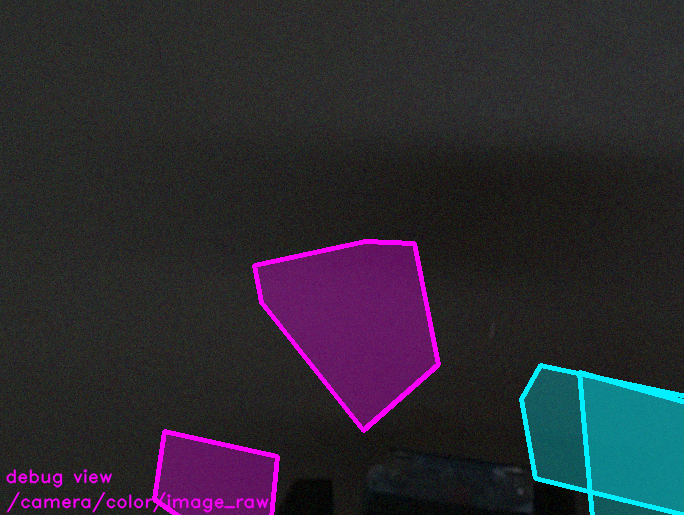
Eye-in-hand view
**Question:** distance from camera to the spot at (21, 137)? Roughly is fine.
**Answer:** 0.23m

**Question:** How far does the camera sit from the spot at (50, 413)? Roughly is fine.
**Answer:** 0.25m

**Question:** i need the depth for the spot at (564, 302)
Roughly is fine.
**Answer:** 0.21m

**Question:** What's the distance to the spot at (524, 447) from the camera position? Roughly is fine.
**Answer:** 0.22m

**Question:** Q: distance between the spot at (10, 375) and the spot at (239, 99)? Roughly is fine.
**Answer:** 0.10m

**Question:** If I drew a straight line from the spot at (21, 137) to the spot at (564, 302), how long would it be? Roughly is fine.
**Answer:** 0.14m

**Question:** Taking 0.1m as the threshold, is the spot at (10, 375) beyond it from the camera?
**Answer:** yep

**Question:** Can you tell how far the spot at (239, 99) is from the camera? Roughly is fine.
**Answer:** 0.22m

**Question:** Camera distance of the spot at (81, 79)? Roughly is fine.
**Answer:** 0.23m

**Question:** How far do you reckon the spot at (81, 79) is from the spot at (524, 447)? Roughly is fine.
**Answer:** 0.14m

